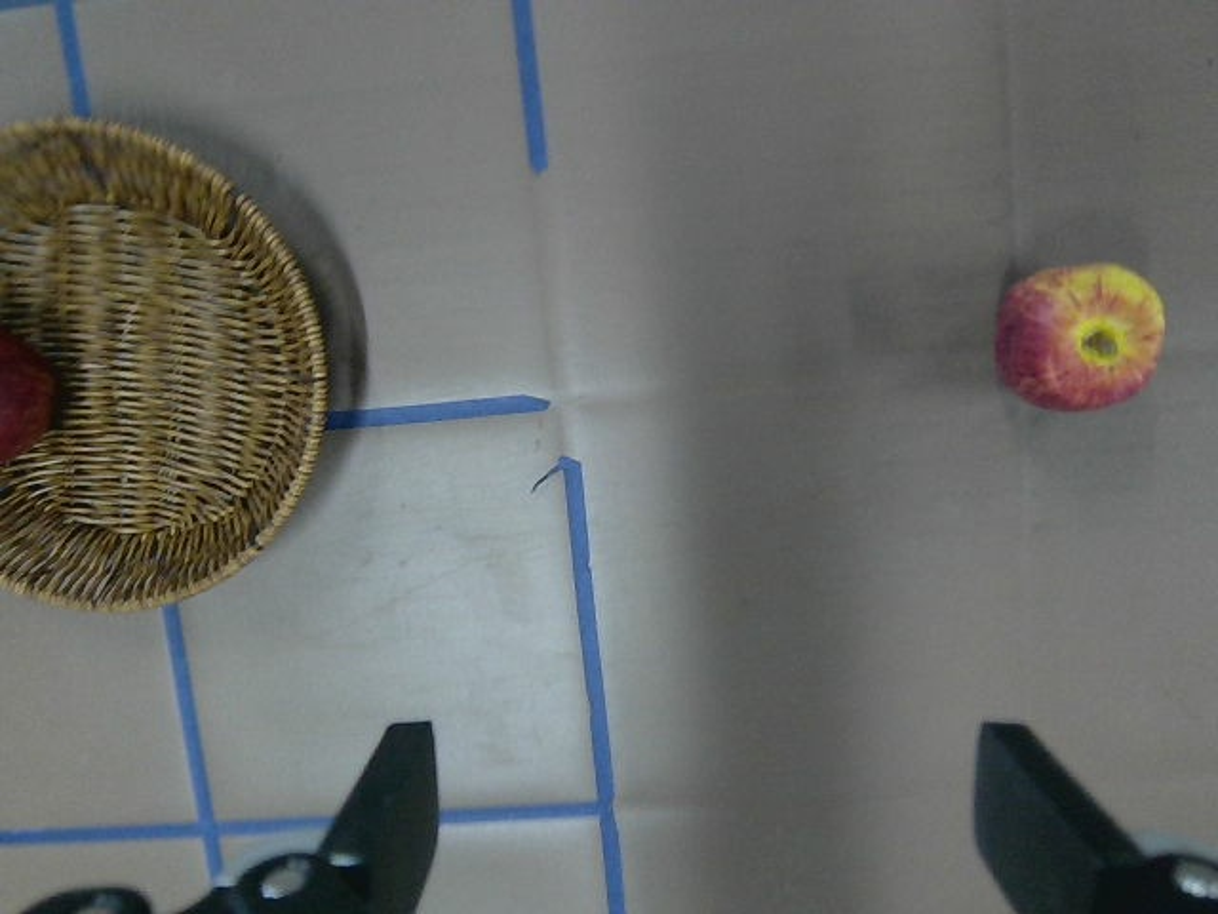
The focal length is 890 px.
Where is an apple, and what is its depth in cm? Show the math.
Pixel: (1080, 328)
Edges: (1080, 265), (1080, 410)
Size in pixels = 410 - 265 = 145 px
Real size ≈ 6.5 cm
Distance from the camera = focal length · real size / size in pixels = 890 · 6.5 / 145 = 39.9 cm
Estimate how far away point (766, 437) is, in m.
0.467
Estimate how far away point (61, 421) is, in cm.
47.9
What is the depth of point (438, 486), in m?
0.480
